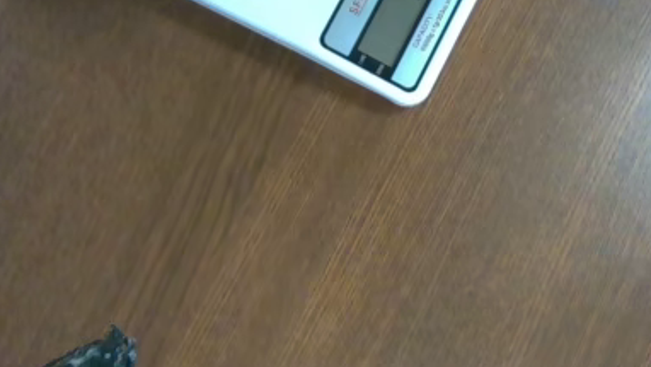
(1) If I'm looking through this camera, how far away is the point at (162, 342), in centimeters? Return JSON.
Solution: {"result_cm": 30.2}
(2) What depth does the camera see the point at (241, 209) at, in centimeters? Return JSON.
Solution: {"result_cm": 30.4}
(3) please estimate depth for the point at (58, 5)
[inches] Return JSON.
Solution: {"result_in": 12.9}
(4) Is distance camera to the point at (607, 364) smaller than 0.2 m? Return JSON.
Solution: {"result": false}
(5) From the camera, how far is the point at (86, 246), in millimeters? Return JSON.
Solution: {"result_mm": 312}
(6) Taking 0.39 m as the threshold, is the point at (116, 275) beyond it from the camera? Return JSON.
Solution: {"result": false}
